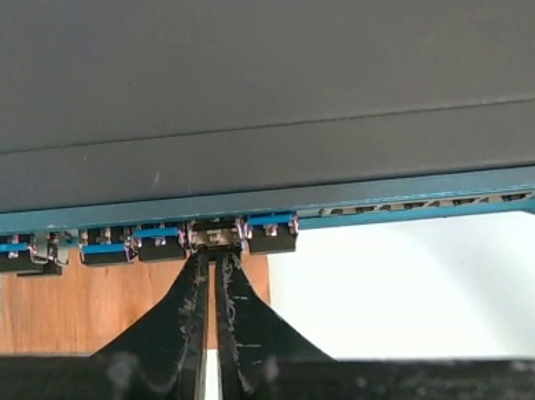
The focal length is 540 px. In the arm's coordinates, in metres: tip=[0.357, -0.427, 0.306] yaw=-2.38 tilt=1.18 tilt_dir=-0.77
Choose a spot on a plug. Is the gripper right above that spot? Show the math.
Plug: at (216, 237)
Going straight down, the gripper lands at: (210, 263)
Offset right in the image ≈ 0.003 m
Offset up in the image ≈ 0.004 m
Image right, in the arm's axes = (cos(yaw), sin(yaw)) = (cos(-2.38), sin(-2.38)) = (-0.724, -0.690)
Image up, in the arm's axes = (-sin(yaw), cos(yaw)) = (0.690, -0.724)
Move = offset right × image right + offset up × image up = 0.003 × (-0.724, -0.690) + 0.004 × (0.690, -0.724) = (0.001, -0.005) m
Target = tip + move = (0.357, -0.427) + (0.001, -0.005) = (0.358, -0.432) m
Length of the move = √(0.001² + (-0.005)²) = 0.005 m
Lined up (within 0.02 m)? 0.005 < 0.02, so yes
